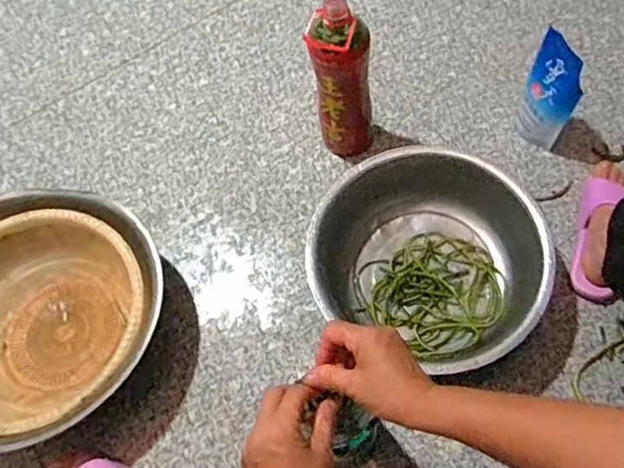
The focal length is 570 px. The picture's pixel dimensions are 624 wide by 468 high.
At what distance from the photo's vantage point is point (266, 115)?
1.054 metres

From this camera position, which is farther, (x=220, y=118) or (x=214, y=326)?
(x=220, y=118)

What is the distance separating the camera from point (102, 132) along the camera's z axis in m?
1.075

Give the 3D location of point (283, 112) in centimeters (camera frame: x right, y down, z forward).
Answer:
(-4.8, -22.2, 105.2)

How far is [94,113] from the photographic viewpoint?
1.097 m

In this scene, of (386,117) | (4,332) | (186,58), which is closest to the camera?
(4,332)

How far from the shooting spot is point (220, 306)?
0.903 meters

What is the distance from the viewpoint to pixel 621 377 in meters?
0.789

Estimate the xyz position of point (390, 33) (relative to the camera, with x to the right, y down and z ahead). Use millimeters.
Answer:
(156, -390, 1100)

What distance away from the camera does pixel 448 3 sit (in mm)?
1127

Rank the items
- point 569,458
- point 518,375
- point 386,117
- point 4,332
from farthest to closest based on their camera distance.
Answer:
point 386,117
point 4,332
point 518,375
point 569,458

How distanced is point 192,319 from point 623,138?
31.05 inches

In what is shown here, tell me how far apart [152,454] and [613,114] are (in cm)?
93.8

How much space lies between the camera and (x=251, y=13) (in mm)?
1167

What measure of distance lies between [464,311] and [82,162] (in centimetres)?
70.6

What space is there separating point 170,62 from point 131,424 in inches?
26.18

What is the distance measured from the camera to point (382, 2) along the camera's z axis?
114.6cm

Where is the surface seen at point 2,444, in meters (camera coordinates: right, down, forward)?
(-0.372, 0.255, 0.738)

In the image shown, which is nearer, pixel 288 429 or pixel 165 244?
pixel 288 429

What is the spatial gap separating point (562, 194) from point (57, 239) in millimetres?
810

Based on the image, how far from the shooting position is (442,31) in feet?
3.602

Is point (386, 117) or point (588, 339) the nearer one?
point (588, 339)

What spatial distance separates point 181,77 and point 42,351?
21.26 inches
